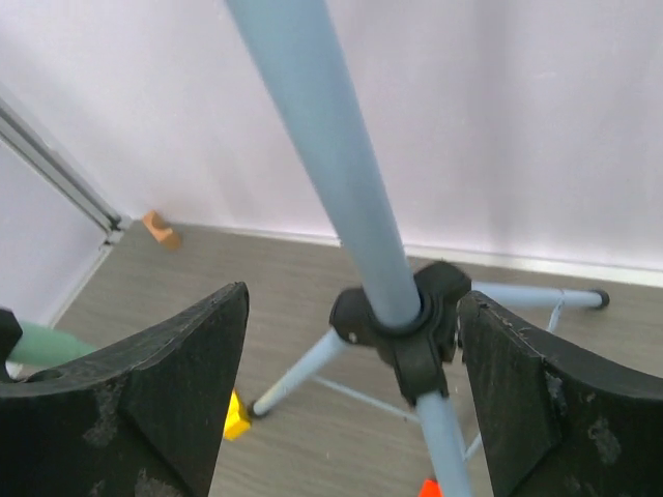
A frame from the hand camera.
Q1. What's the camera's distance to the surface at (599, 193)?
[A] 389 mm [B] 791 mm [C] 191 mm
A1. A

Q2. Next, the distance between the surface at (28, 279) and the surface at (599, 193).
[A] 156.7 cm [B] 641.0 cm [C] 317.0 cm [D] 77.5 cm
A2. D

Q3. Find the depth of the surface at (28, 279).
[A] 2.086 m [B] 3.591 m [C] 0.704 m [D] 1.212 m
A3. C

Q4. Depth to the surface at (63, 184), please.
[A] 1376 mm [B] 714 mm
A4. B

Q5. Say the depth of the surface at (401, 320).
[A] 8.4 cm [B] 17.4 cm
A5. B

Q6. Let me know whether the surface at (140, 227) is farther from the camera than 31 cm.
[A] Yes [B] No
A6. A

